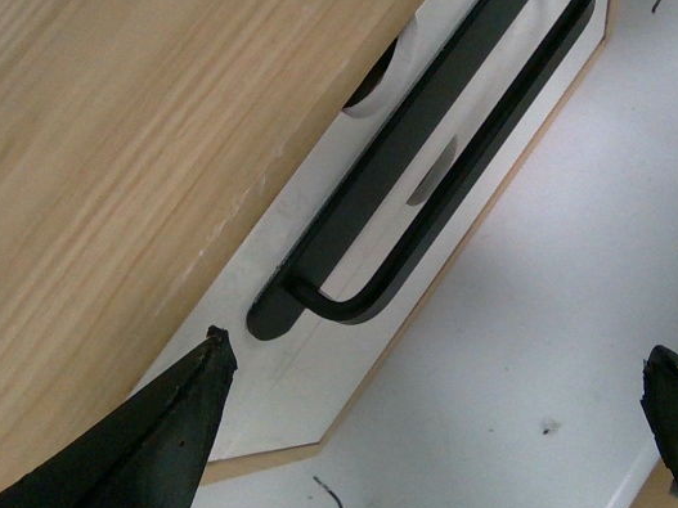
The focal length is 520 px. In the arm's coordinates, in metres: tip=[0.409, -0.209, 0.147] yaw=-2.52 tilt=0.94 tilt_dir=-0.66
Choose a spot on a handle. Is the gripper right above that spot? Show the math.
Handle: pixel (293, 292)
Going straight down, the gripper lands at: (527, 399)
Offset right in the picture ≈ -0.065 m
Offset up in the picture ≈ 0.028 m
Picture right, in the arm's axes = (cos(yaw), sin(yaw)) = (cos(-2.52), sin(-2.52)) = (-0.813, -0.582)
Picture up, in the arm's axes = (-sin(yaw), cos(yaw)) = (0.582, -0.813)
Move = offset right × picture right + offset up × picture up = -0.065 × (-0.813, -0.582) + 0.028 × (0.582, -0.813) = (0.069, 0.015) m
Goal = tip + move = (0.409, -0.209) + (0.069, 0.015) = (0.478, -0.194) m
Distance to move = √(0.069² + 0.015²) = 0.071 m
Lined up (within 0.02 m)? 0.071 ≥ 0.02, so no
